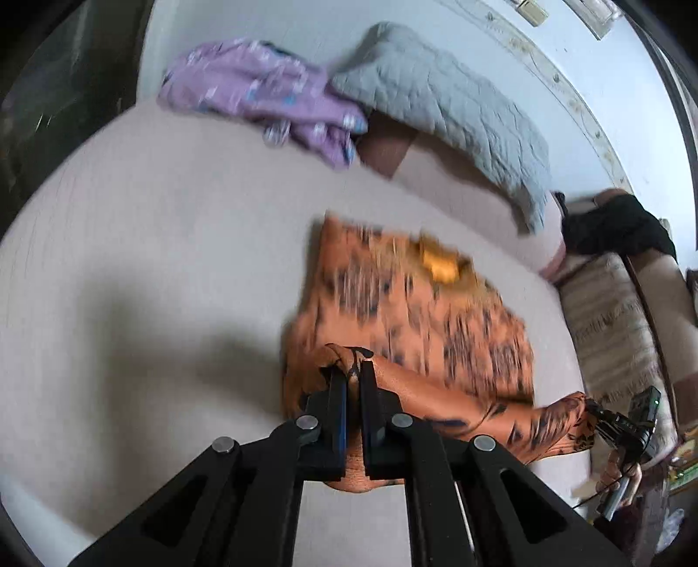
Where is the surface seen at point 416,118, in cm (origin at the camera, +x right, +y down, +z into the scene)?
(13.0, -34.3, 41.4)

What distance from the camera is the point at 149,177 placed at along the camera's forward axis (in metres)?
0.28

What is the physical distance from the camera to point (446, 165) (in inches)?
20.69

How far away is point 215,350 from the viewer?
238mm

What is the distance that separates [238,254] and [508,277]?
0.64 metres

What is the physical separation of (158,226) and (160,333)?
142 millimetres

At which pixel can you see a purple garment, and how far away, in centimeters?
(271, 100), 37.0 centimeters

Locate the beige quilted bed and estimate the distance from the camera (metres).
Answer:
[153,244], 0.251 metres

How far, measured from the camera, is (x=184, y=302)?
9.58 inches

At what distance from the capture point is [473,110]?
1.300 feet

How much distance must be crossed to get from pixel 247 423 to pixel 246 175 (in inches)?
13.65

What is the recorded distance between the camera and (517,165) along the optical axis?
44.9 cm

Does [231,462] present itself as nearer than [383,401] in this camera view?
Yes

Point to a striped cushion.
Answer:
(620, 327)

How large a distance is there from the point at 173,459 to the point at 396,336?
274 millimetres

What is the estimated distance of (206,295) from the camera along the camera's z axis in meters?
0.26

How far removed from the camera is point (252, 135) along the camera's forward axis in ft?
1.36

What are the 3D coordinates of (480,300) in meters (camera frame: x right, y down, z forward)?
(0.238, 0.004, 0.439)

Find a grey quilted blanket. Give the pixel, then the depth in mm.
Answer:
(445,109), 390 mm

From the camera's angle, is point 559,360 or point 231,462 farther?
point 559,360

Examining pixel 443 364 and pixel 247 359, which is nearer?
pixel 247 359
